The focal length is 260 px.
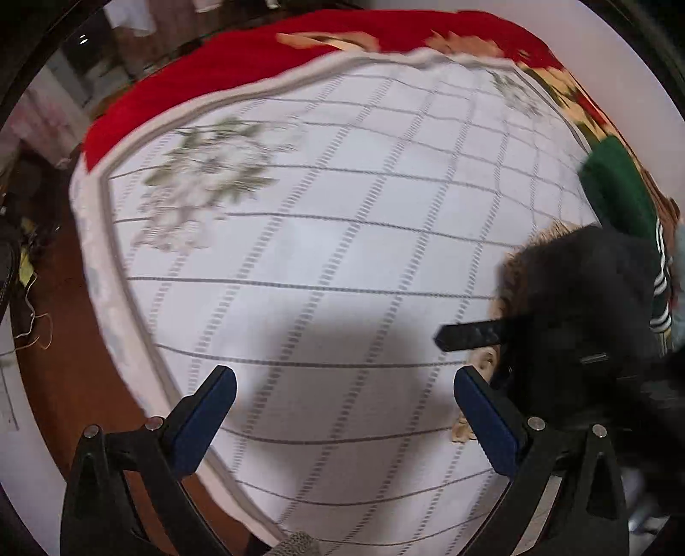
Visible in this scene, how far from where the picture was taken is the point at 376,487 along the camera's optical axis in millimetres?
167

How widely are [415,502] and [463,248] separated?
0.23 metres

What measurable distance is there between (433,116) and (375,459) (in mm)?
358

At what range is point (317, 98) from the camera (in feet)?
0.79

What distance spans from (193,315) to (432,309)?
0.19 m

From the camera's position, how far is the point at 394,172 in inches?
8.85

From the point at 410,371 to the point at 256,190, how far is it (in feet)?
0.64

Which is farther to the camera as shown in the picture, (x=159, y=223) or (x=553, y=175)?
(x=553, y=175)

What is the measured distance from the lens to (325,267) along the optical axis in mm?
201

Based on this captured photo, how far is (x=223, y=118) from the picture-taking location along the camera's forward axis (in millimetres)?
216

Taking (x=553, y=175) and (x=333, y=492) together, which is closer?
(x=333, y=492)

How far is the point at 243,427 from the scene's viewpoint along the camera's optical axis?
0.17 metres

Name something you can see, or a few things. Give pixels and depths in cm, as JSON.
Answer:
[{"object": "white checked bedspread", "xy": [326, 240], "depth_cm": 20.6}]

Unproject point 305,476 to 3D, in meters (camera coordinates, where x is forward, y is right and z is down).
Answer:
(0.163, -0.029, 0.141)

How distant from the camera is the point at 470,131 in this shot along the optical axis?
0.25 metres

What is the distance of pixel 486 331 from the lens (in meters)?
0.19

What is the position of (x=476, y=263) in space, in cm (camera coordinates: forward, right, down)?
(21.4, 11.9, -2.5)

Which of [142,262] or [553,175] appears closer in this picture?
[142,262]
